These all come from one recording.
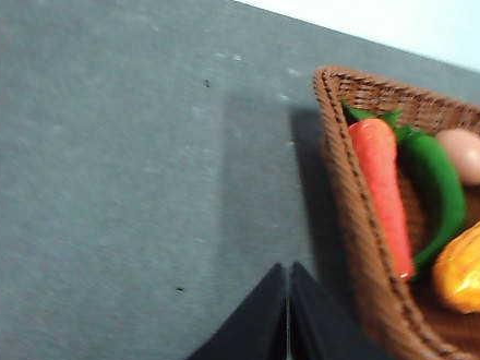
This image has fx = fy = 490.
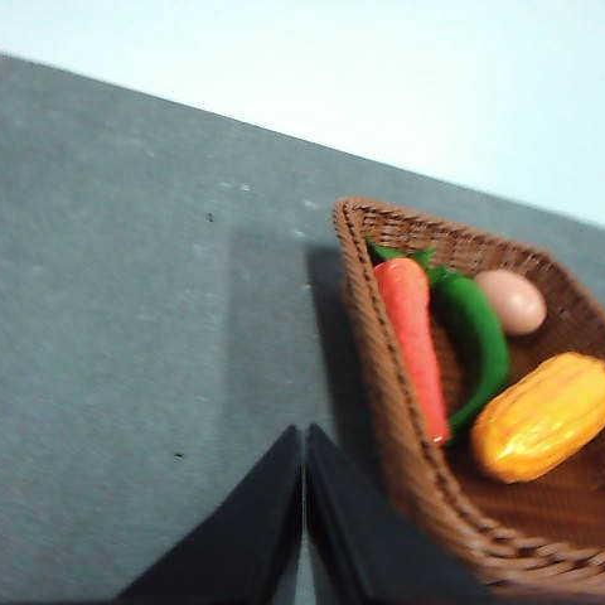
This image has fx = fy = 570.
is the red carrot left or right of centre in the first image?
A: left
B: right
B
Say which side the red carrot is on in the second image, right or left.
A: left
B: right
B
